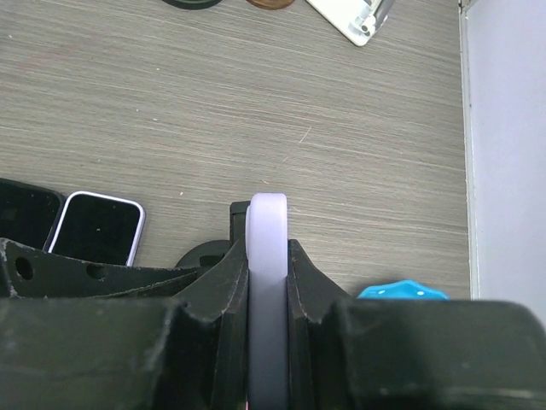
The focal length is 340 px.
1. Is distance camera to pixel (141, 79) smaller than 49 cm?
Yes
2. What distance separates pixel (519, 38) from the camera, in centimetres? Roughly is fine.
47 cm
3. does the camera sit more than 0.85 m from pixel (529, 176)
No
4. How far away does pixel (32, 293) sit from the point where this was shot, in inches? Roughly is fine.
4 in
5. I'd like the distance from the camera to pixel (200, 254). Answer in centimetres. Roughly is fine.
34 cm
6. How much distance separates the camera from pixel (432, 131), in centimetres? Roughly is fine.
46 cm
